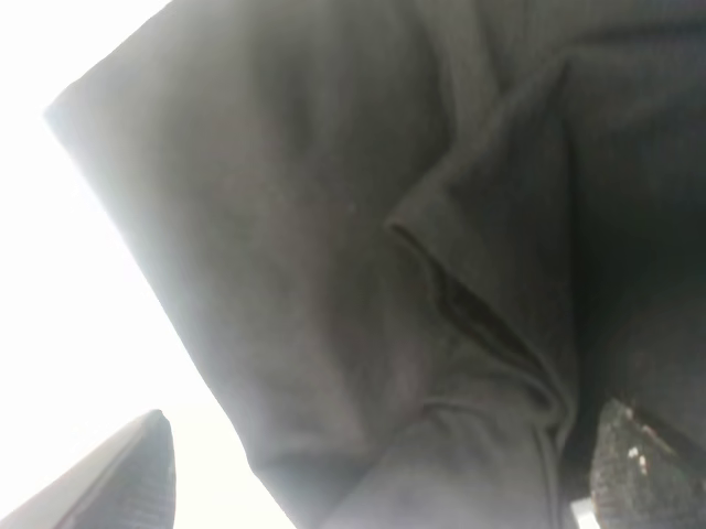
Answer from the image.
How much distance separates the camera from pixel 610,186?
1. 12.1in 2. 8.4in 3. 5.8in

3

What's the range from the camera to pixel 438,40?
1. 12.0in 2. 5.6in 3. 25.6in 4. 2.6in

2

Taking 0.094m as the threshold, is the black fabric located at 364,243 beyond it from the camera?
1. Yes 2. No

1

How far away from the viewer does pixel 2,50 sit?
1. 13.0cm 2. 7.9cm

1

